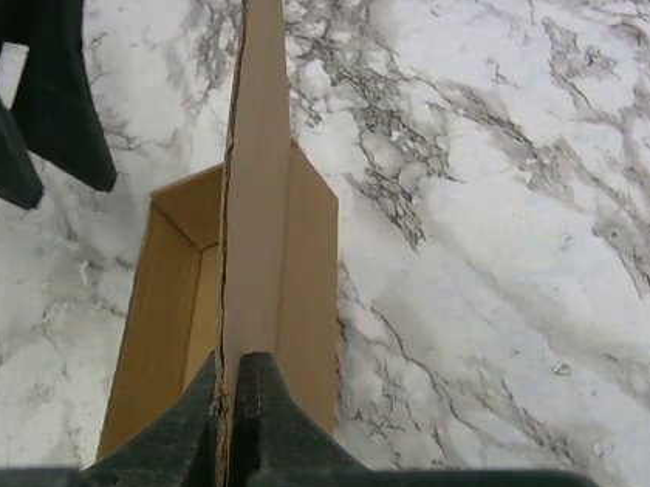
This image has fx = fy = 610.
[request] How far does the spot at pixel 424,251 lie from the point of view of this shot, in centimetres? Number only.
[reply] 36.4
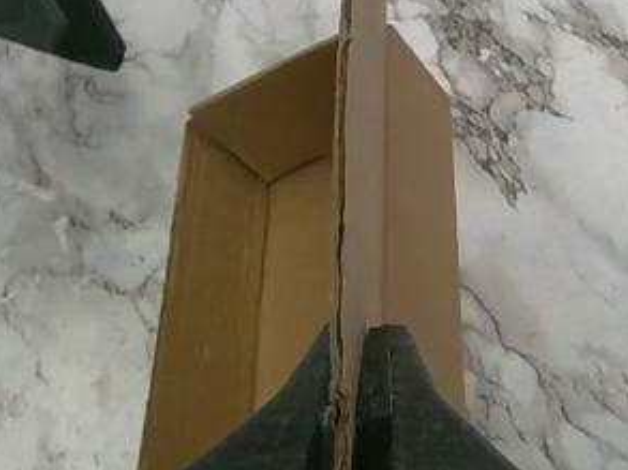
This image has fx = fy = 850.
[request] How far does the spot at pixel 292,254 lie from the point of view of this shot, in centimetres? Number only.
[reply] 34.2
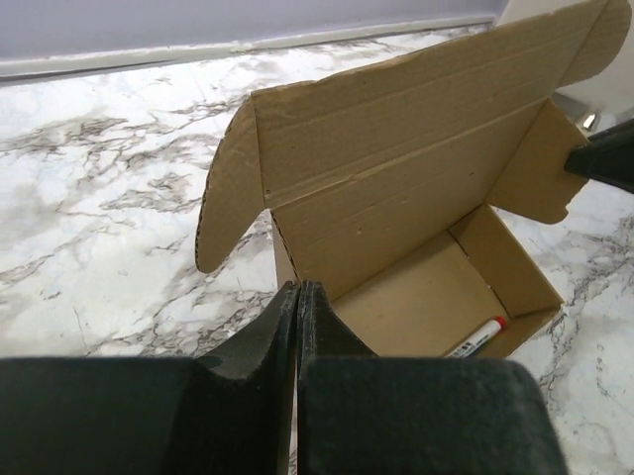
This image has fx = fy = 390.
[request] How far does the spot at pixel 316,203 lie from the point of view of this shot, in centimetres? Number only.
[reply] 16.8
